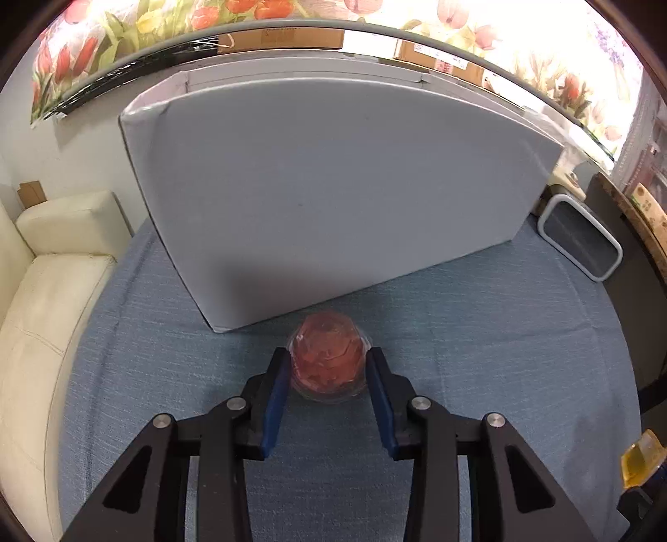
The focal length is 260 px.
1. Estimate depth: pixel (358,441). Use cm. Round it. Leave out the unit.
11
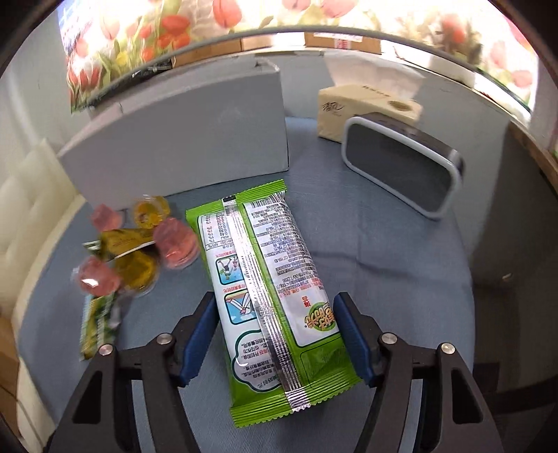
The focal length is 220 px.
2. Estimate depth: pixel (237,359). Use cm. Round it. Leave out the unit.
9
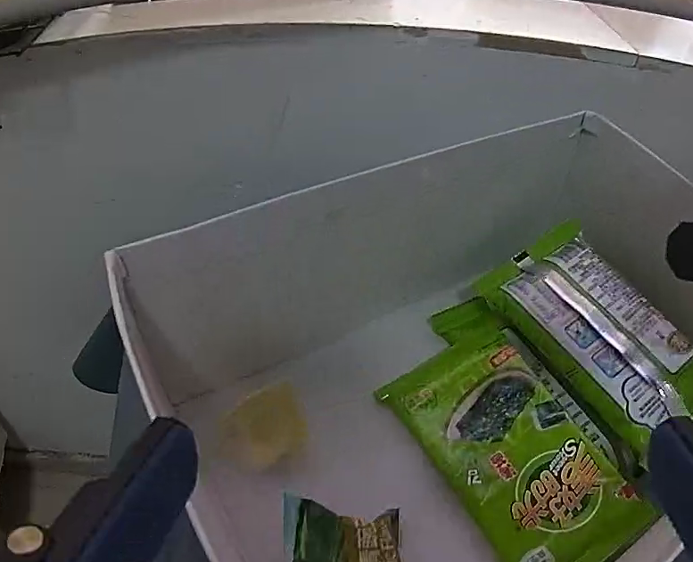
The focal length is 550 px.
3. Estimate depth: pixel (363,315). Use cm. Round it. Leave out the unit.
32
